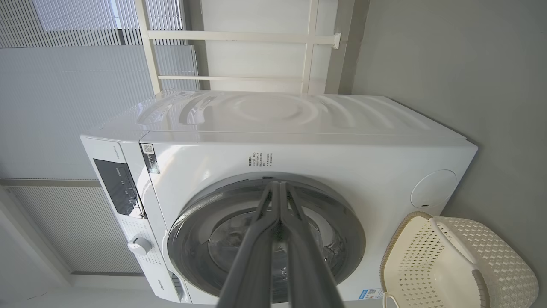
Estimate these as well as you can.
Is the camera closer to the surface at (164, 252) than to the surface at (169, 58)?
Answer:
yes
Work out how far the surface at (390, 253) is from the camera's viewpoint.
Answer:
around 50.3 centimeters
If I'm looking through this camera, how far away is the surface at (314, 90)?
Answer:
around 111.8 centimeters
